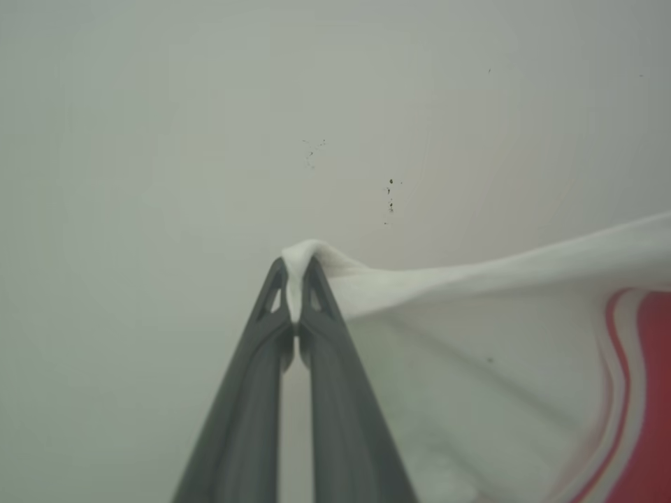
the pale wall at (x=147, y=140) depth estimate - 39.7 centimeters
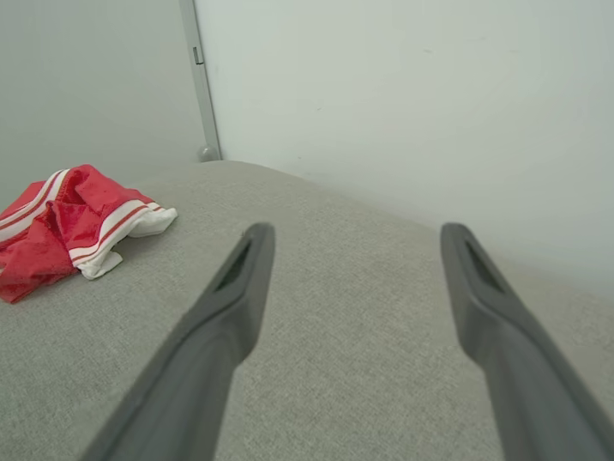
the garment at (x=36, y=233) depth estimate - 39.9 centimeters
